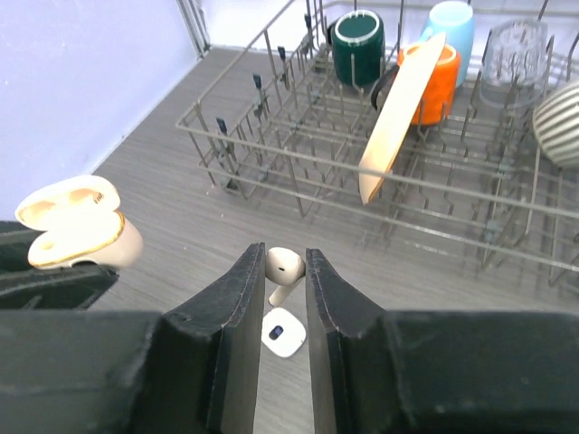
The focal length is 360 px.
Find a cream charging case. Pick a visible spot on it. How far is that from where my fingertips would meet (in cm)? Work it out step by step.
Where the fingertips would meet: at (284, 259), depth ≈ 14.9 cm
Cream charging case: at (282, 329), depth ≈ 39.6 cm
Forward = object depth − fingertip depth = 39.6 − 14.9 = 24.7 cm
Right of the fingertips ≈ -0.6 cm
Down from the fingertips ≈ 10.9 cm
Distance = √(forward² + right² + down²) = √(24.7² + (-0.6)² + 10.9²) = 27.0 cm
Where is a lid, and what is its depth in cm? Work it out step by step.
Position in the image: (59, 203)
Edge pixels: (16, 217), (114, 187)
Size in the image = √((114 − 16)² + (217 − 187)²) = 102 px
Physical size ≈ 5.1 cm
Depth = focal length × physical size / size in the image = 360 × 5.1 / 102 = 18.0 cm
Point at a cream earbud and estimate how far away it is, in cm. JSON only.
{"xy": [284, 264], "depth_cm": 14.7}
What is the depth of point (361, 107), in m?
0.576
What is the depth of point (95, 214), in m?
0.181
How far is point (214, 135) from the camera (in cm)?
39.8
